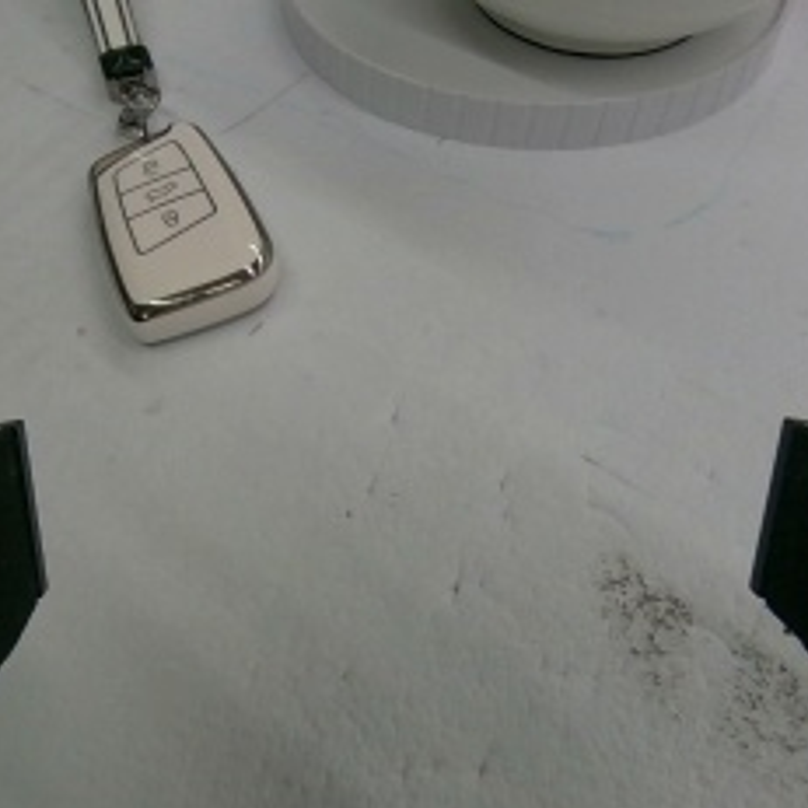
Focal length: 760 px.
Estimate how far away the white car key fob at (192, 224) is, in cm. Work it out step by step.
Real size ~ 3.6 cm
Endpoints: (110, 252), (249, 206)
Size in pixels = sqrt((249 - 110)**2 + (252 - 206)**2) = 146 px
Depth = focal length * real size / size in pixels = 760 * 3.6 / 146 = 18.7 cm
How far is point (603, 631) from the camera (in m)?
0.14
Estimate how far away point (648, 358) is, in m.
0.18
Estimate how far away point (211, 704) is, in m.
0.14
